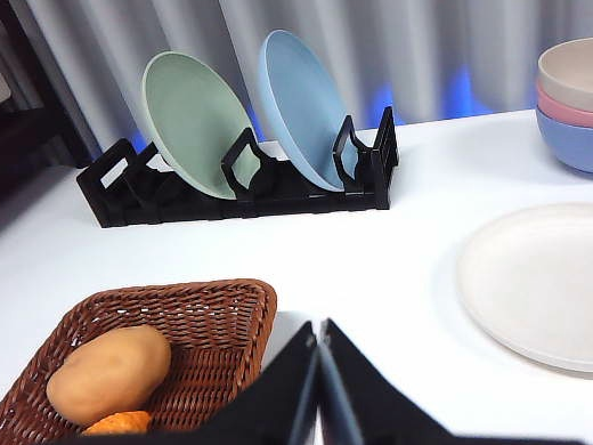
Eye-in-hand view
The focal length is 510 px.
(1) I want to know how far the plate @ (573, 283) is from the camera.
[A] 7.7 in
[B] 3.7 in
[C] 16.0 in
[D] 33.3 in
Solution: C
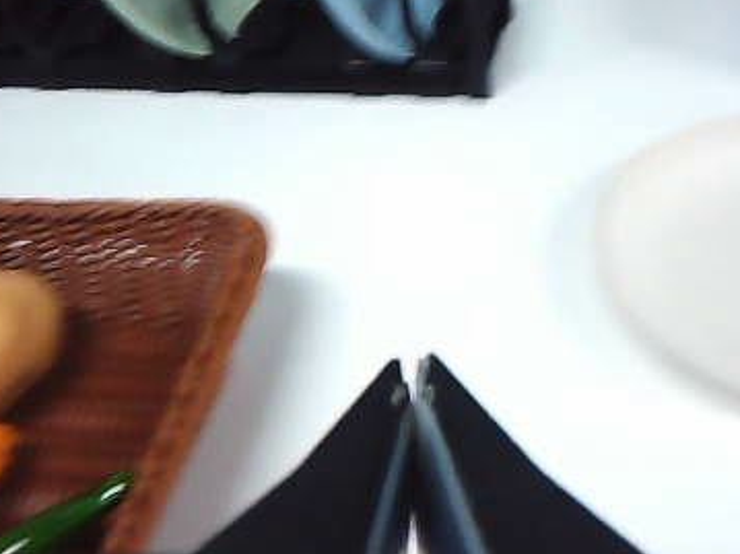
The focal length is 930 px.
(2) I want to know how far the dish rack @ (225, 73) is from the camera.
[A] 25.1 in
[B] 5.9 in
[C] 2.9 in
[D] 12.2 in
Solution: A
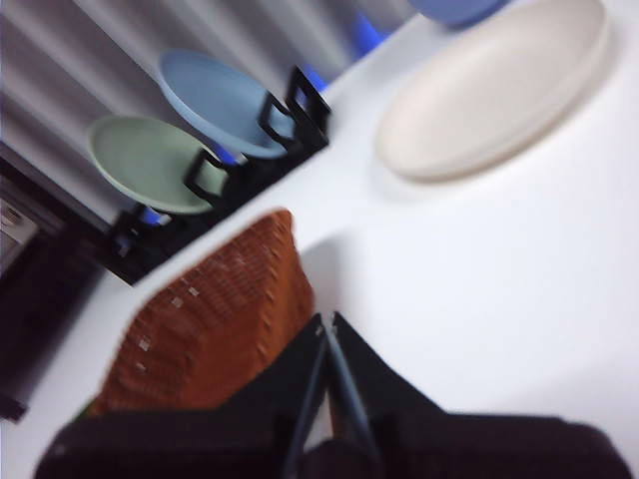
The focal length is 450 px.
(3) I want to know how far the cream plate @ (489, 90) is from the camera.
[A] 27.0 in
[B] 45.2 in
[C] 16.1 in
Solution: C
